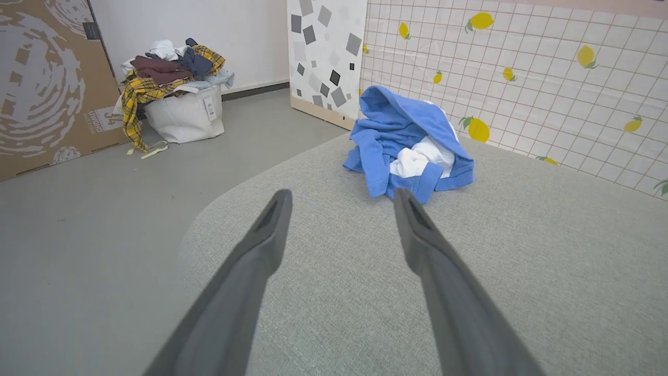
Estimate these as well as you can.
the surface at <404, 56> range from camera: 1053 mm.
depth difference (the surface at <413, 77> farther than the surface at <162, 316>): 468 mm.
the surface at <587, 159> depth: 780 mm.
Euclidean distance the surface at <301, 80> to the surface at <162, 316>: 1322 mm.
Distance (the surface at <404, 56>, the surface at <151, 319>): 1208 mm.
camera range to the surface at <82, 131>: 1105 mm.
